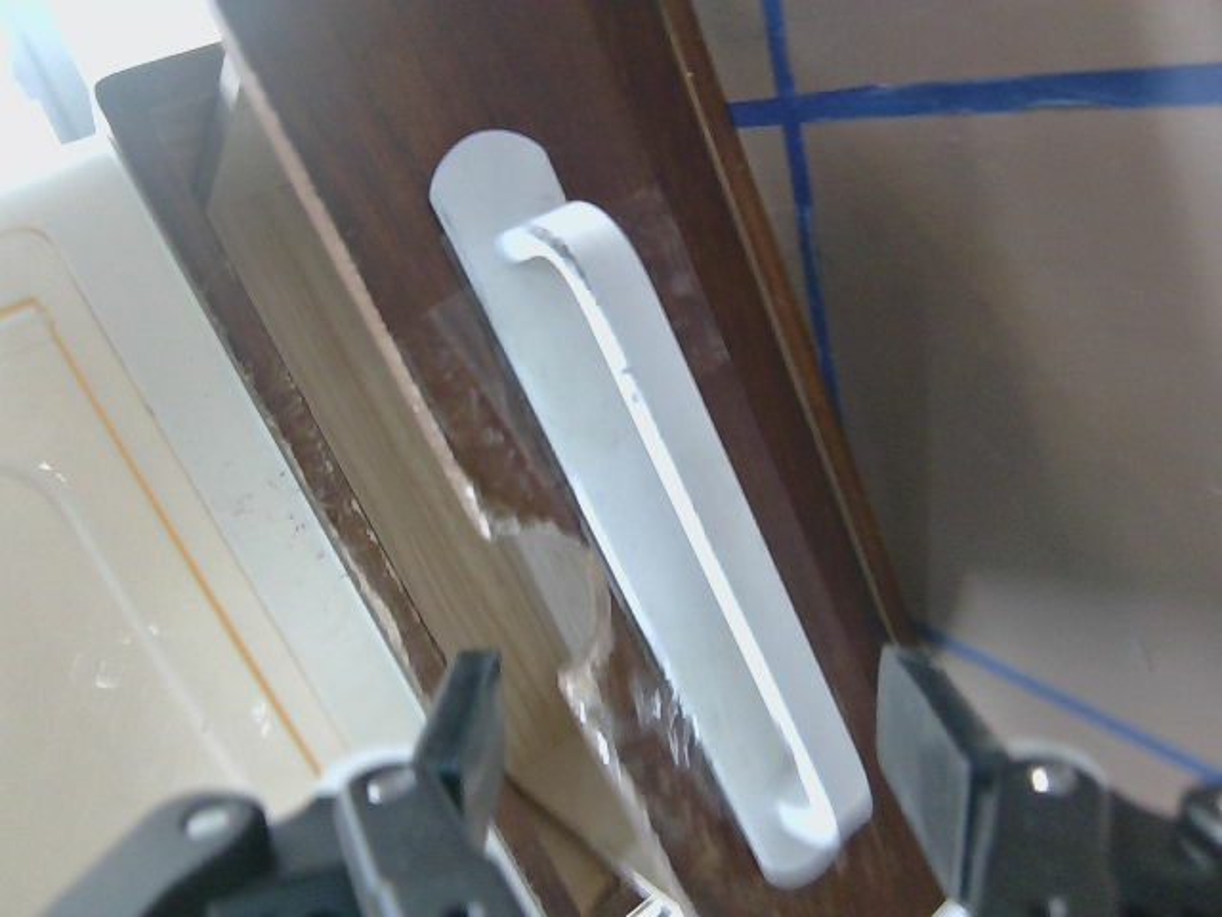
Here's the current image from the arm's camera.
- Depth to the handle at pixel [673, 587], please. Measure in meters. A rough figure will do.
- 0.21 meters.
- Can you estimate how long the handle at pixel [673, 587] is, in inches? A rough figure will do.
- 7 inches.
